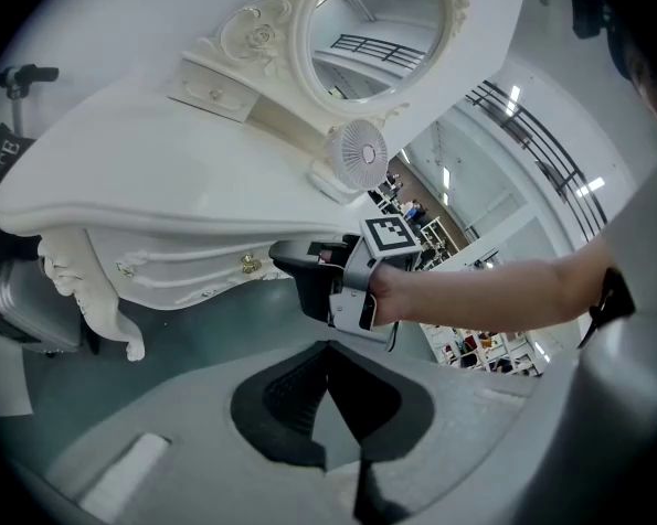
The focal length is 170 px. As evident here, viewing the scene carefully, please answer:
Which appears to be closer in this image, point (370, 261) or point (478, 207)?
point (370, 261)

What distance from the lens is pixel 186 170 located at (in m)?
0.132

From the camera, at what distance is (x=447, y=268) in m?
2.068

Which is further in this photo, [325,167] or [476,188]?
[476,188]

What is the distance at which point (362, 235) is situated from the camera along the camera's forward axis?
0.186m

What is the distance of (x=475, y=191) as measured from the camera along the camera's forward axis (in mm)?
2792

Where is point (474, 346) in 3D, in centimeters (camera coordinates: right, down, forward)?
(227.6, 133.5, 195.0)

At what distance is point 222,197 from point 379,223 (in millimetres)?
179

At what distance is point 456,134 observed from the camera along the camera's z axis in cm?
210.4

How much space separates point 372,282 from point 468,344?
315.9 cm

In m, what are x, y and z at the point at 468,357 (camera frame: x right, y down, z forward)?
(2.210, 1.523, 1.959)

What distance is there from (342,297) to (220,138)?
11.99 inches

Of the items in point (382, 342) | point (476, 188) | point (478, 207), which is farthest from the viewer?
point (478, 207)

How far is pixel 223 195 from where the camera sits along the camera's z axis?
0.501ft

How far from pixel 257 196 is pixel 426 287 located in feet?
0.747

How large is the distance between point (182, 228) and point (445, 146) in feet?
14.651

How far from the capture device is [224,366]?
0.221 feet

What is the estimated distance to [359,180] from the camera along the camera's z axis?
313 millimetres

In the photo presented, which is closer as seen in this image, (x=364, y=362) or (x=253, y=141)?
(x=364, y=362)

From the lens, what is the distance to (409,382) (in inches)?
2.28

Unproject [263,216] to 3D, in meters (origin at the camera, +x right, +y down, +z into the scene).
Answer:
(-0.074, -0.052, 0.179)

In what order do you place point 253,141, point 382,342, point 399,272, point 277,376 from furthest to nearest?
point 253,141, point 399,272, point 382,342, point 277,376

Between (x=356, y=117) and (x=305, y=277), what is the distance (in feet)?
2.013
